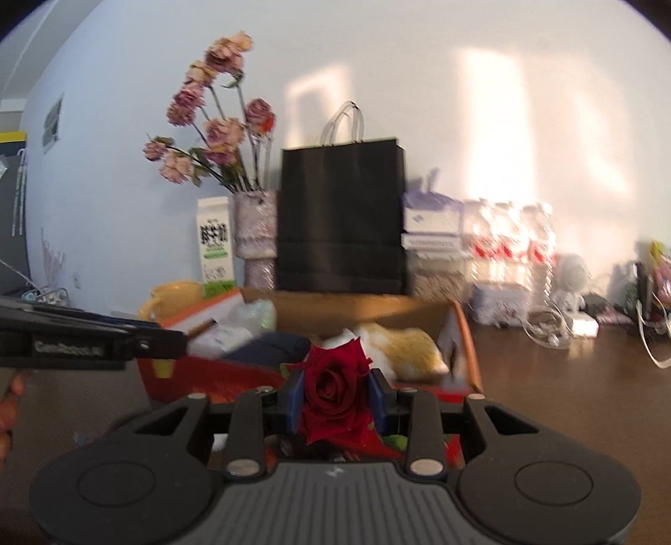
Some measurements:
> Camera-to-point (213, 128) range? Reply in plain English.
The depth of point (213, 128) is 49.0 cm.
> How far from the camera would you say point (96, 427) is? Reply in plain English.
The distance from the camera to point (96, 427) is 22.7 cm.
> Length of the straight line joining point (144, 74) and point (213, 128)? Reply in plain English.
distance from point (144, 74) to point (213, 128) is roughly 78.7 cm
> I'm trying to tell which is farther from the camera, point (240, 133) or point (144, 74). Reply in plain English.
Looking at point (240, 133) and point (144, 74), the one further back is point (144, 74).
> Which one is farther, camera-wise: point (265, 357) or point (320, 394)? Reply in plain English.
In terms of distance to the camera, between point (265, 357) and point (320, 394) the larger belongs to point (265, 357).
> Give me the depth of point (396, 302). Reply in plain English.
The camera sees point (396, 302) at a depth of 41.2 cm.
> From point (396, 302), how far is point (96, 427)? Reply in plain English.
A string stretched from point (396, 302) to point (96, 427) would measure 39.4 cm.
